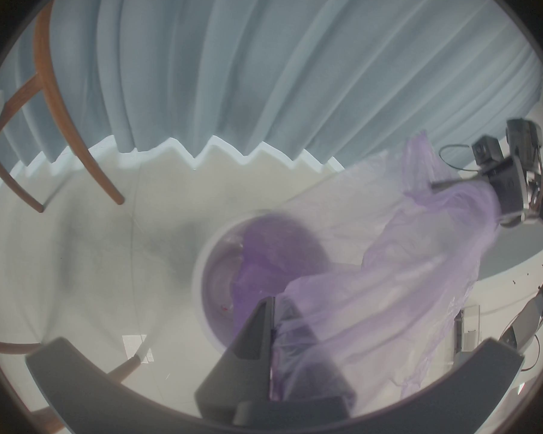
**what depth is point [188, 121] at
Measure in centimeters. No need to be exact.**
roughly 36 cm

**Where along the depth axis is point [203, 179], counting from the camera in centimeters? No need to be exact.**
roughly 48 cm

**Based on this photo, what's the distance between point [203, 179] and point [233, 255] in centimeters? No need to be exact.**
roughly 28 cm

